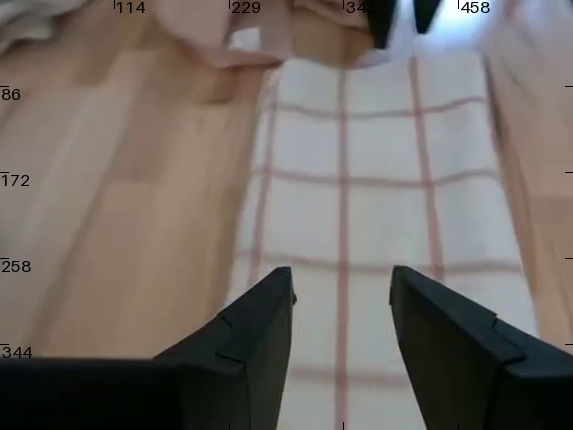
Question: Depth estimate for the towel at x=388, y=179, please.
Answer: around 28.2 centimetres

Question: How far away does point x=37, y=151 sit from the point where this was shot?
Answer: around 32.2 centimetres

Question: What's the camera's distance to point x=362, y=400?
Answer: around 20.5 centimetres

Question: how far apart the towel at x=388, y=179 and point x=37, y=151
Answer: around 28.5 centimetres

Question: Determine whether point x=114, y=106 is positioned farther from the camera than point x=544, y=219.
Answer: yes

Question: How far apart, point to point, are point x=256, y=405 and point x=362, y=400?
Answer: around 16.2 centimetres

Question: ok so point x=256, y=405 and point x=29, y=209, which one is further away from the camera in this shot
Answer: point x=29, y=209

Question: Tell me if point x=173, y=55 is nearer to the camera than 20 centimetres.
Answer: no

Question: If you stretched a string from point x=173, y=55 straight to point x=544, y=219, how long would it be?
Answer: around 35.1 centimetres

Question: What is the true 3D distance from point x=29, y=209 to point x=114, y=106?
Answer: around 11.5 centimetres

